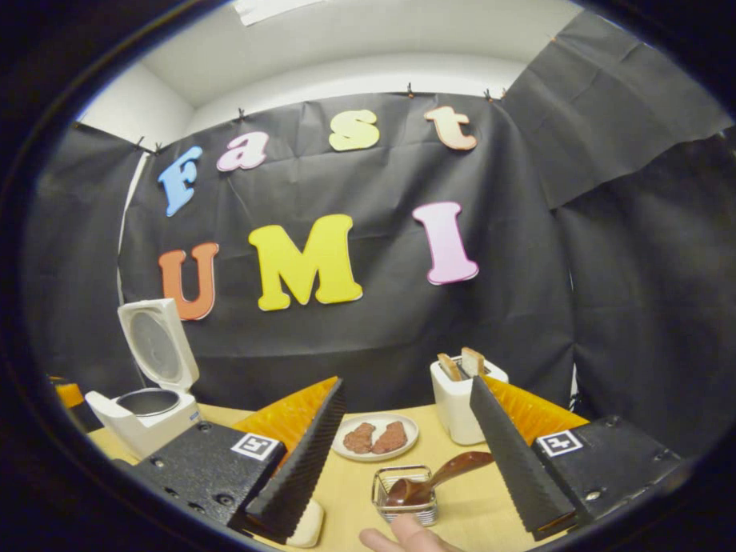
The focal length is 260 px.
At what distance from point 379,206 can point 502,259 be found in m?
0.47

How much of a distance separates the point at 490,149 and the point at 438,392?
100.5 cm

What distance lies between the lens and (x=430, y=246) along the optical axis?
81.8cm

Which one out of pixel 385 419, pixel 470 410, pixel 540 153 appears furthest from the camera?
pixel 540 153

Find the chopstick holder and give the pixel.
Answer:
[404, 507]

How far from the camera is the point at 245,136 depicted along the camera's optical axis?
2.868ft

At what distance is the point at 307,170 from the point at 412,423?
98.2 centimetres

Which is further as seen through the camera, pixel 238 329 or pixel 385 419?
pixel 238 329

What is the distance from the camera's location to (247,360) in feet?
2.63

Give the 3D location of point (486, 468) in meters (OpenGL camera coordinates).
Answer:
(0.192, -0.389, -0.295)

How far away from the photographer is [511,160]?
83.6cm

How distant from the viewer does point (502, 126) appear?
86.3 cm

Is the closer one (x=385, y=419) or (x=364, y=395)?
(x=385, y=419)

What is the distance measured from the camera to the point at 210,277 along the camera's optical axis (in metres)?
0.81

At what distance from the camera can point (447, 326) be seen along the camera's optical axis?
0.78m

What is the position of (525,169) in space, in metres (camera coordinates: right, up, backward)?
(0.620, 0.503, -0.818)

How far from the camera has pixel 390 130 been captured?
90.9cm

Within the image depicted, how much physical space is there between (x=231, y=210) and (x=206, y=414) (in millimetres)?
840
